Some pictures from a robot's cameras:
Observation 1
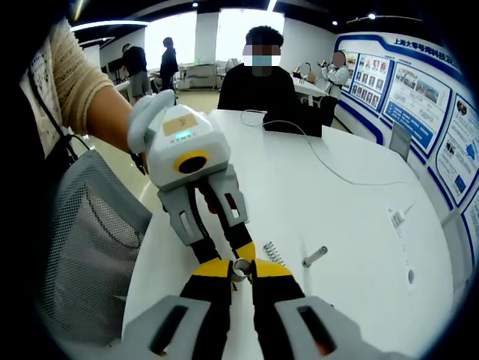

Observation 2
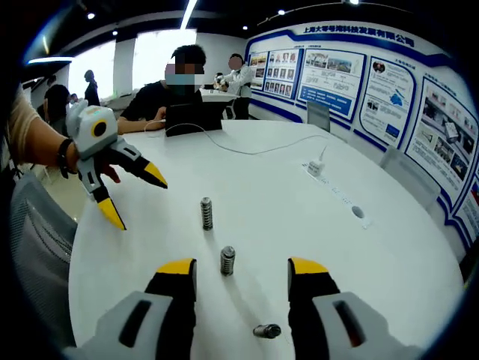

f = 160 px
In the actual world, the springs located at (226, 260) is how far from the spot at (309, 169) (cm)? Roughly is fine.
roughly 35 cm
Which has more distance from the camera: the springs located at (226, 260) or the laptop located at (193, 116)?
the laptop
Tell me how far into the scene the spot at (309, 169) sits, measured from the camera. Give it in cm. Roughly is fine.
roughly 41 cm
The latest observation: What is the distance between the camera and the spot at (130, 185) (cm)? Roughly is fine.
roughly 29 cm
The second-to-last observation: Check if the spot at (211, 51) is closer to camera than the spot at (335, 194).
no
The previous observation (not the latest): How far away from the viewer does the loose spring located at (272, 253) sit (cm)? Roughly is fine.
roughly 22 cm
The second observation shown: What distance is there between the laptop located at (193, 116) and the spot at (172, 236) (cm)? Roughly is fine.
roughly 47 cm
